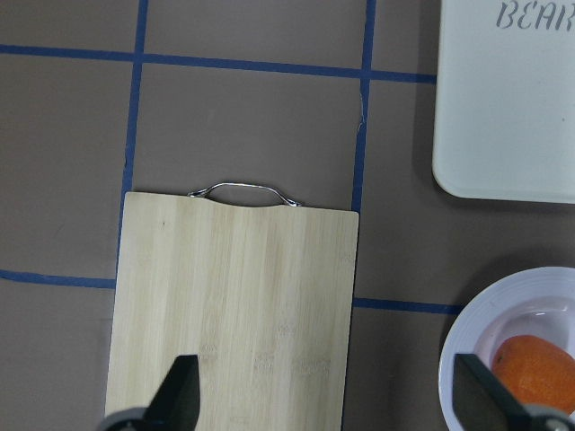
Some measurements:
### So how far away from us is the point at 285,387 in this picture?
Roughly 42.3 centimeters

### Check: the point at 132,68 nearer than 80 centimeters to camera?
Yes

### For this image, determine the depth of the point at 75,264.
Roughly 44.0 centimeters

